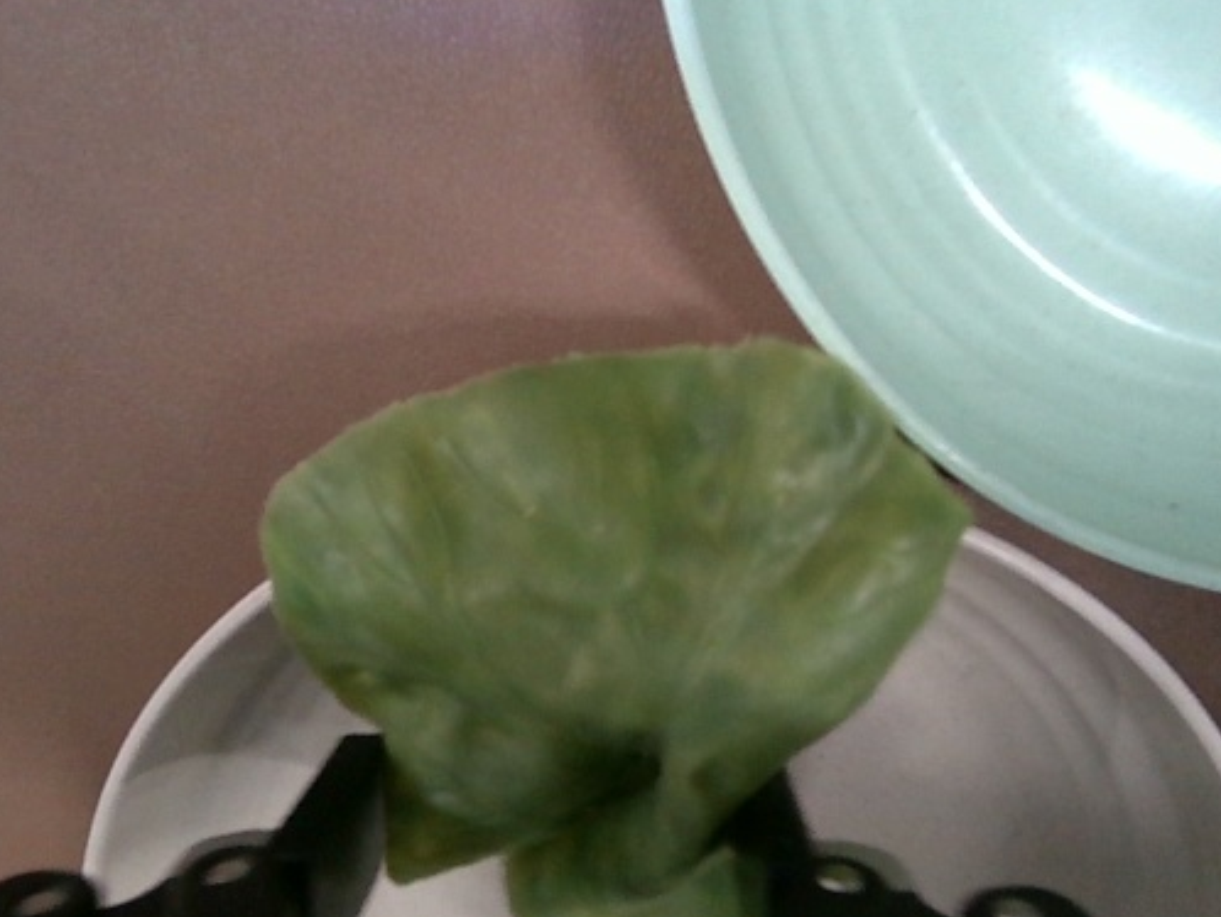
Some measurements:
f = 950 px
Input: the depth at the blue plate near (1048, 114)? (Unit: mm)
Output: 126 millimetres.
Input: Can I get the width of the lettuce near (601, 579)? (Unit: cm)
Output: 8 centimetres.
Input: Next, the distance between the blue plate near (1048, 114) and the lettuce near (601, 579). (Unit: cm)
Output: 9 centimetres.
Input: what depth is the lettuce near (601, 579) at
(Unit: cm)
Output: 12 centimetres.
